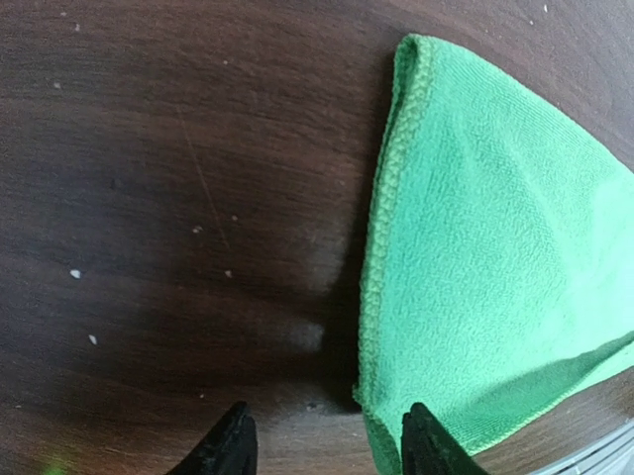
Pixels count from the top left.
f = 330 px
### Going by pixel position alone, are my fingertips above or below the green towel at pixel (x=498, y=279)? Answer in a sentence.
The fingertips appear below the green towel at pixel (x=498, y=279) in the picture.

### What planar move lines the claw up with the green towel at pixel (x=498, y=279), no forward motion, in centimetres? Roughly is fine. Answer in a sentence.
In its own frame, the gripper should go toward the green towel at pixel (x=498, y=279) by 7 centimeters to the right and 2 centimeters up.

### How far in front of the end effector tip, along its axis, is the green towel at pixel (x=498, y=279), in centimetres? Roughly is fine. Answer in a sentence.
Moving straight along its axis, the tool tip reaches the level of the green towel at pixel (x=498, y=279) after 4 centimeters.

